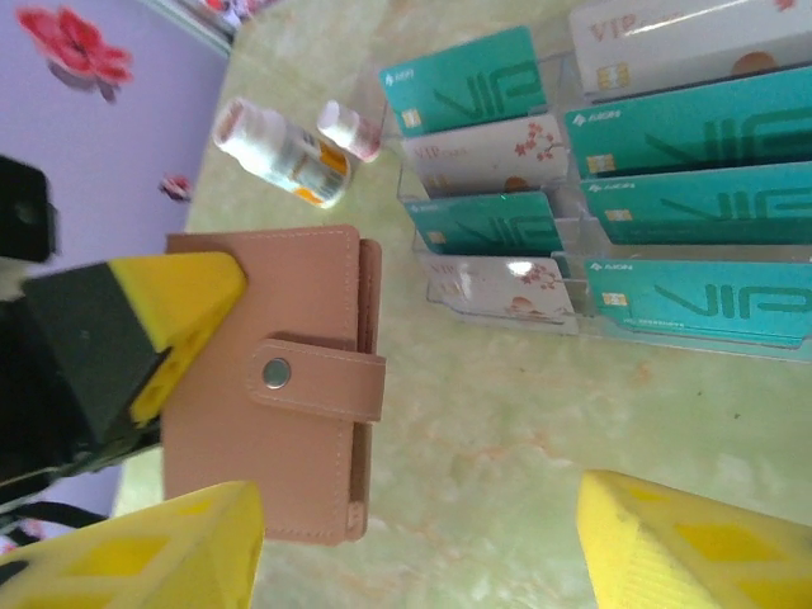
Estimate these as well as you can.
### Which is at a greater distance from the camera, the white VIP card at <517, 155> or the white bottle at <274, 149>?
The white bottle

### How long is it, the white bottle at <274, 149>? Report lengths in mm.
112 mm

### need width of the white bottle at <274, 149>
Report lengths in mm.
48 mm

